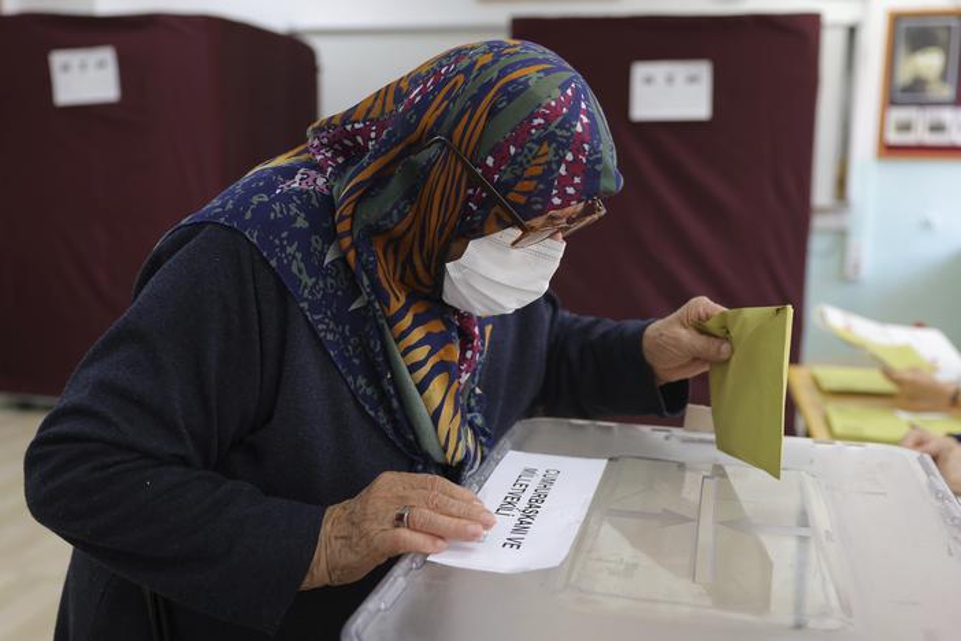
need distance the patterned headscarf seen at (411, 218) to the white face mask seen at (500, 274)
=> About 10 cm.
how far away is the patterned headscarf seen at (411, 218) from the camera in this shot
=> Close to 110 cm.
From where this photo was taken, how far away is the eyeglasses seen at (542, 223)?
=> Depth: 110 cm.
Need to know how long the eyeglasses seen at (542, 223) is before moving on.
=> Probably 15 cm.
